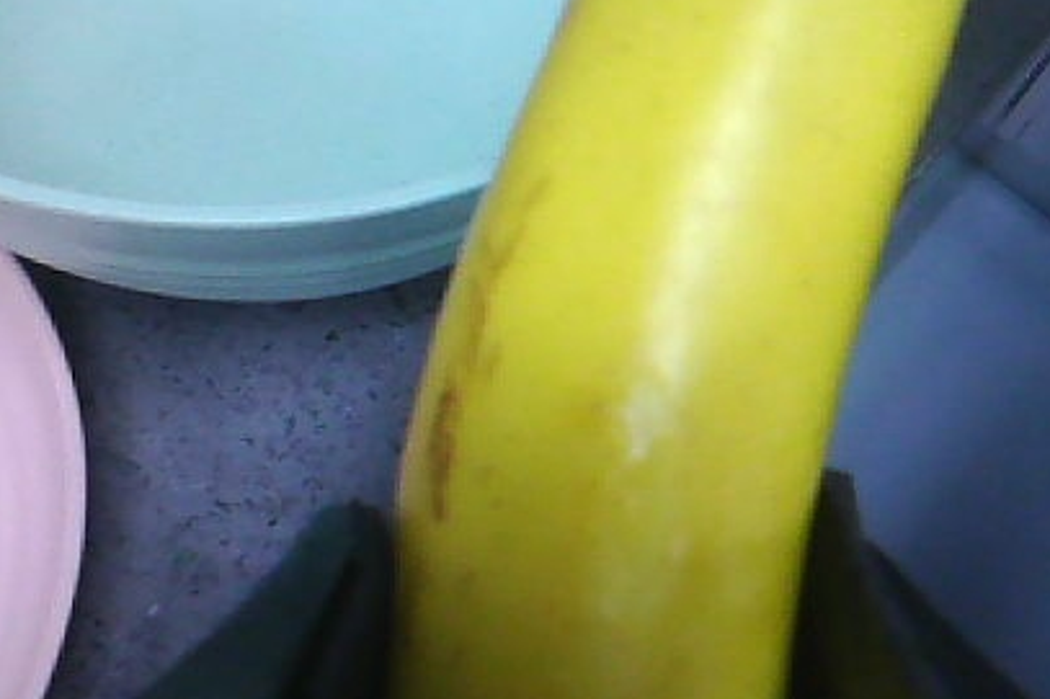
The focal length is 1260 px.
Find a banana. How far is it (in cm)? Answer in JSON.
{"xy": [664, 362], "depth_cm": 10.2}
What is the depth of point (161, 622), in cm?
24.2
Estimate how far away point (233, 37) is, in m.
0.292
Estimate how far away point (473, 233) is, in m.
0.115
